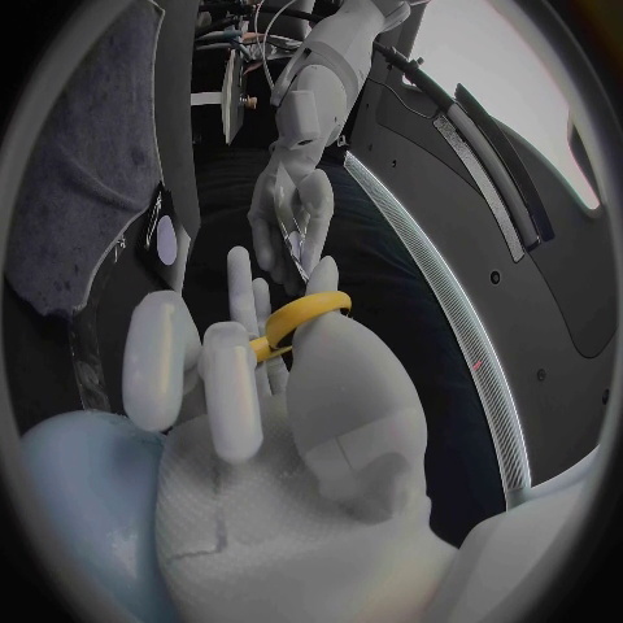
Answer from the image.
[INFO] the spot at (175, 216) distance to camera (centimetres): 30.9
[INFO] the spot at (362, 227) depth (from camera) (centimetres): 153.8
[INFO] the spot at (379, 207) depth (from camera) (centimetres): 188.4
[INFO] depth diff the spot at (447, 428) - the spot at (188, 162) (centimetres): 38.9
[INFO] which nearer the spot at (451, 354) or the spot at (203, 175): spot at (451, 354)
